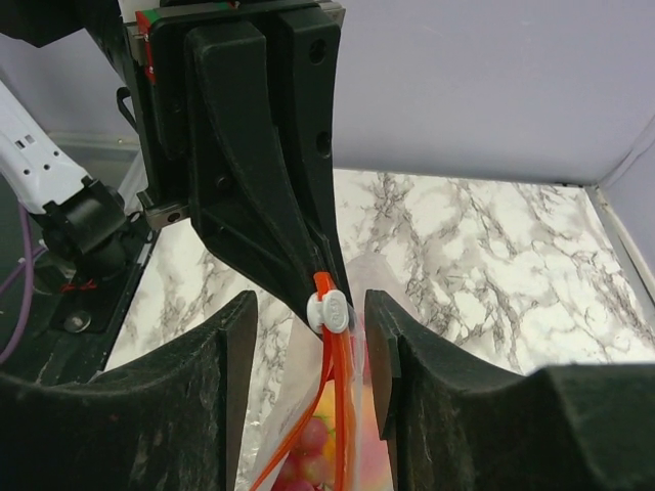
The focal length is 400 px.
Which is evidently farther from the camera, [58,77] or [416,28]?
[58,77]

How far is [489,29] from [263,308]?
491mm

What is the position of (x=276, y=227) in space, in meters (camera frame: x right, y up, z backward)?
(-0.019, 0.007, -0.150)

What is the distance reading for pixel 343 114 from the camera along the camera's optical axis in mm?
669

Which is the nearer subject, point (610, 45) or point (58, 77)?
point (610, 45)

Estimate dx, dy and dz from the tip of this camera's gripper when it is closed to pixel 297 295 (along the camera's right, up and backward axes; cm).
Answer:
(-0.7, -0.2, -2.0)

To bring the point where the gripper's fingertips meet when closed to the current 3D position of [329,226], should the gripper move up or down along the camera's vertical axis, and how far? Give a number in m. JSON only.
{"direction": "up", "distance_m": 0.027}

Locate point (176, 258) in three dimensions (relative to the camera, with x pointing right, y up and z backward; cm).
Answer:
(-21.9, -1.6, -57.7)

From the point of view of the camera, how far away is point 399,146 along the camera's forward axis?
2.330 ft

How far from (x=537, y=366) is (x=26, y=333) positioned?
25.11 inches

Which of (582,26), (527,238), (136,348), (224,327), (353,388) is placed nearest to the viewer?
(224,327)

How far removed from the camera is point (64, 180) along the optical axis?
0.430 m

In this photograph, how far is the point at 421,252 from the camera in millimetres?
605

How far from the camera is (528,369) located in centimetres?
49.7

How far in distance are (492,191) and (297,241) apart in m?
0.622

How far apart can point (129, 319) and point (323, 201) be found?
1.477ft

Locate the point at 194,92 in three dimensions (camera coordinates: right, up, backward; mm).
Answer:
(-43, 50, -128)

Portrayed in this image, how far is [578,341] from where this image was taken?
525 millimetres

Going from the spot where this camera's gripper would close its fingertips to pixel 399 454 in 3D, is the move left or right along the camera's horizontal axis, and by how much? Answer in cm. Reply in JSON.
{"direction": "right", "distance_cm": 2.2}

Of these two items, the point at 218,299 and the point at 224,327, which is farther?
the point at 218,299

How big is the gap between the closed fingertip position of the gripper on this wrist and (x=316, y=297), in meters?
0.007

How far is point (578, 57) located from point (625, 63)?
0.069 m

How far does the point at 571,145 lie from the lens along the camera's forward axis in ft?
2.234

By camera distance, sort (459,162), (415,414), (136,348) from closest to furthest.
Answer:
1. (415,414)
2. (136,348)
3. (459,162)

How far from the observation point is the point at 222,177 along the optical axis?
163 mm

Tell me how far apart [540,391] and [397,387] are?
5.6cm

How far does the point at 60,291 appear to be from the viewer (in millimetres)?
527
